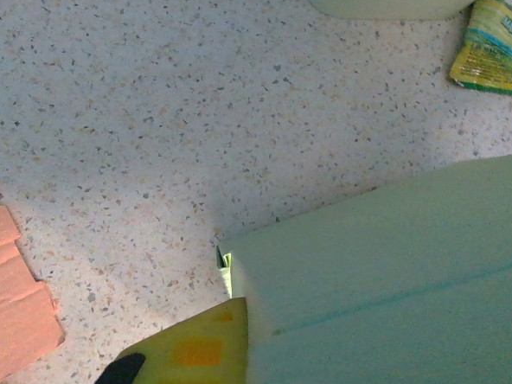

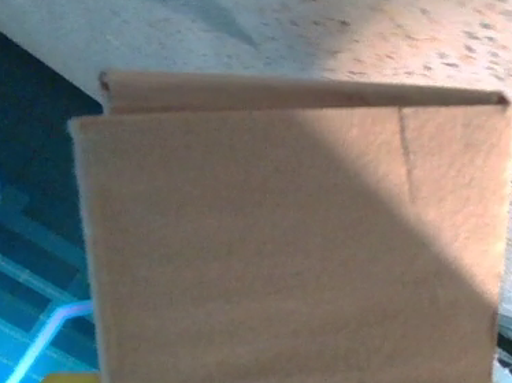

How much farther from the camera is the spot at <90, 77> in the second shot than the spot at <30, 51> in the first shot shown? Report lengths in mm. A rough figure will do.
350 mm
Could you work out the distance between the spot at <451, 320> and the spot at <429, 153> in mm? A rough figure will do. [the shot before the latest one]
178 mm
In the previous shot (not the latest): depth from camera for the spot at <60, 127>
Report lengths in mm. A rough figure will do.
184 mm
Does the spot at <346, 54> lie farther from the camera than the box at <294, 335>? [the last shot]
yes
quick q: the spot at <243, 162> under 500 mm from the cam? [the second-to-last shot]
yes
